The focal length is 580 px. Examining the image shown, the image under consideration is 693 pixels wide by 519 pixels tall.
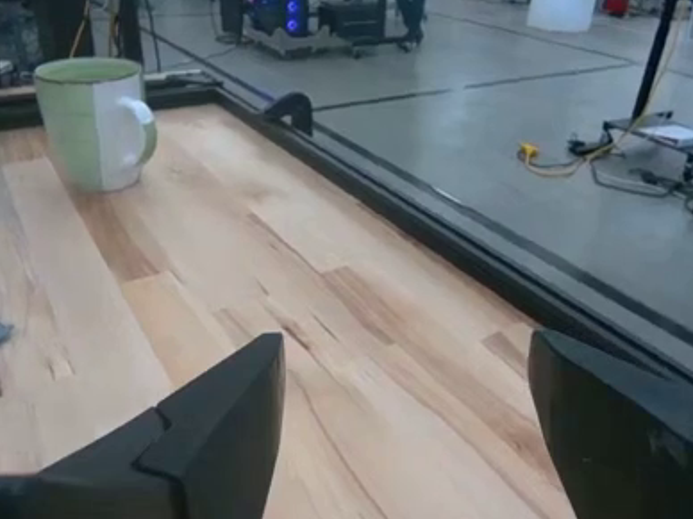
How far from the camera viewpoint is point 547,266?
2.122 m

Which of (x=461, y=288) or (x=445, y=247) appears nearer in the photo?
(x=461, y=288)

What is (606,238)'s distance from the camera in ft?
7.669

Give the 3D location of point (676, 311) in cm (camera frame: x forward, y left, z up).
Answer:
(191.5, -109.8, -17.3)

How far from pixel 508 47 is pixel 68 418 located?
557.2 cm

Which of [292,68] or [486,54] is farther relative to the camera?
[486,54]

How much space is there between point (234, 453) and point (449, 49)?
550.3 cm

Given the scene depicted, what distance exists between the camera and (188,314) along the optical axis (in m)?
0.383

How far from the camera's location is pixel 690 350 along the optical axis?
172.9 centimetres

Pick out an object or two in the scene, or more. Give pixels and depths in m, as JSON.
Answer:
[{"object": "green mug", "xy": [99, 122], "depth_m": 0.484}]

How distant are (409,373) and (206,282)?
164mm

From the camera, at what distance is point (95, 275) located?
1.370 ft

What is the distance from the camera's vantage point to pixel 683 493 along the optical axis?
0.210 ft

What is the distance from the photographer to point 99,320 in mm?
374

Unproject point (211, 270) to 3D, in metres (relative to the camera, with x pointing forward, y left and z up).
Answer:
(0.432, 0.100, -0.008)

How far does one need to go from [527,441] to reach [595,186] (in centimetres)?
277.4

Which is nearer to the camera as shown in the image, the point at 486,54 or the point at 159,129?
the point at 159,129

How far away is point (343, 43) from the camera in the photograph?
488.5 centimetres
